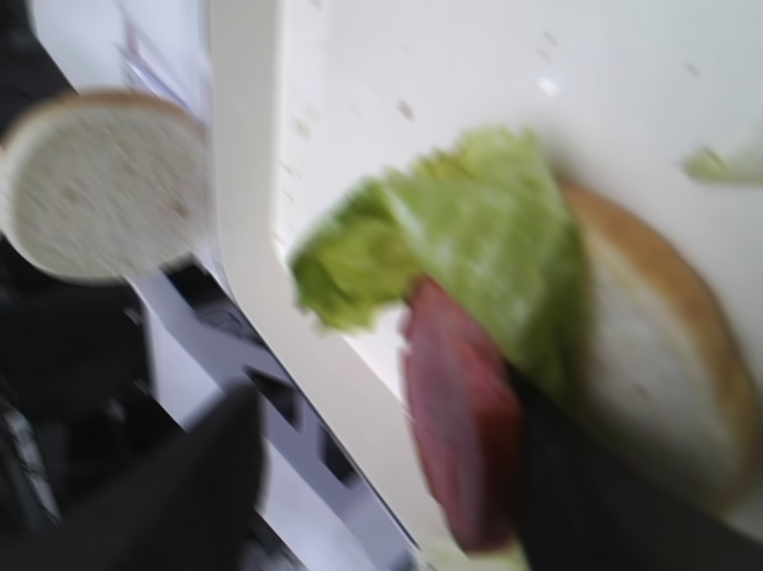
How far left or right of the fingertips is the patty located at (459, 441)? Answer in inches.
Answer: Right by 0.6in.
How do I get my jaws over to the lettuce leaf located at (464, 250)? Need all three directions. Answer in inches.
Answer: Right by 0.6in, up by 1.5in, back by 0.0in.
